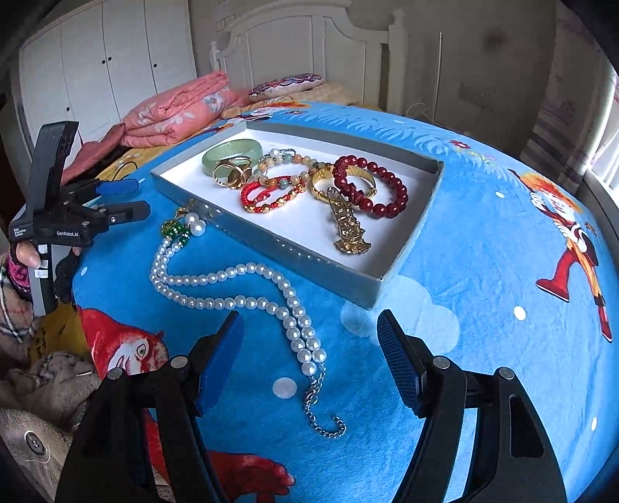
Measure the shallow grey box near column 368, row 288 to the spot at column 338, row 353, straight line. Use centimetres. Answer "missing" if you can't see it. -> 3.9cm.
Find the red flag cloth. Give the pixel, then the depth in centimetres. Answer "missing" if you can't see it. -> missing
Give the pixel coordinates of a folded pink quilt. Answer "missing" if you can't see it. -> column 174, row 112
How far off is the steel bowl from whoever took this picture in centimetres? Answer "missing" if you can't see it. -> missing
